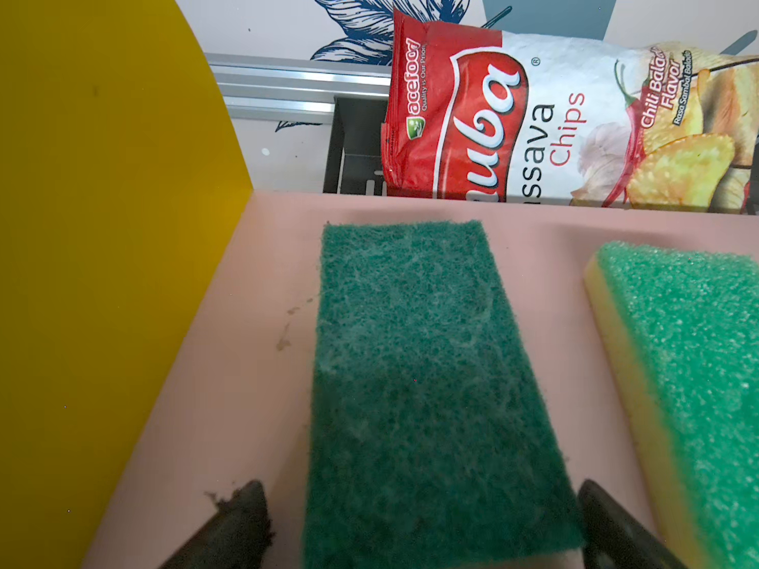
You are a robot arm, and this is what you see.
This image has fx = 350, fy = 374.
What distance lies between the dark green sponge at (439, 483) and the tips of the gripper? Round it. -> ~1 cm.
